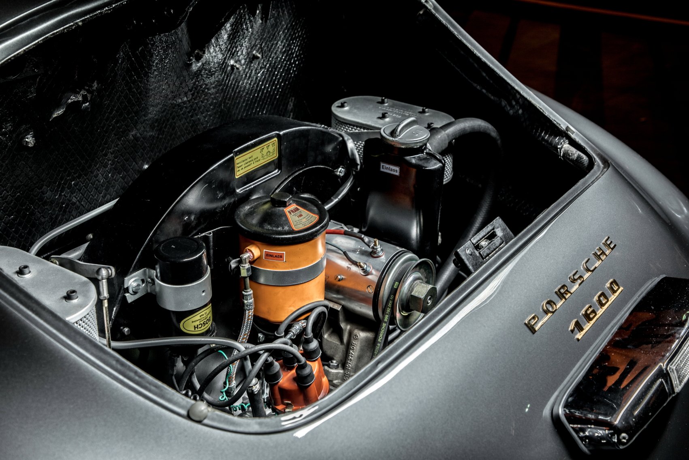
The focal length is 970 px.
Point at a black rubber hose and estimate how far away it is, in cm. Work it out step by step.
Location: (488, 194)
Endpoints: (441, 297), (470, 118)
Size in the image = √((470 - 441)² + (297 - 118)²) = 181 px
Actual size ≈ 27.1 cm
Distance from the camera = focal length · actual size / size in the image = 970 · 27.1 / 181 = 145.2 cm
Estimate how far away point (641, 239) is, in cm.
135.0
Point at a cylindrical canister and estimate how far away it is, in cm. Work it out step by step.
Location: (284, 252)
Endpoints: (278, 192), (286, 316)
Size in the image = √((286 - 278)² + (316 - 192)²) = 124 px
Actual size ≈ 15.0 cm
Distance from the camera = focal length · actual size / size in the image = 970 · 15.0 / 124 = 117.3 cm
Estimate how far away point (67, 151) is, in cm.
124.6
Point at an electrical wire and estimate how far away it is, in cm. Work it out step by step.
Location: (246, 380)
Endpoints: (209, 403), (286, 345)
Size in the image = √((286 - 209)² + (403 - 345)²) = 96 px
Actual size ≈ 10.5 cm
Distance from the camera = focal length · actual size / size in the image = 970 · 10.5 / 96 = 106.1 cm
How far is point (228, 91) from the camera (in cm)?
151.1
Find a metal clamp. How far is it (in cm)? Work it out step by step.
Location: (169, 290)
Endpoints: (124, 285), (211, 296)
Size in the image = √((211 - 124)² + (296 - 285)²) = 88 px
Actual size ≈ 10.0 cm
Distance from the camera = focal length · actual size / size in the image = 970 · 10.0 / 88 = 110.2 cm
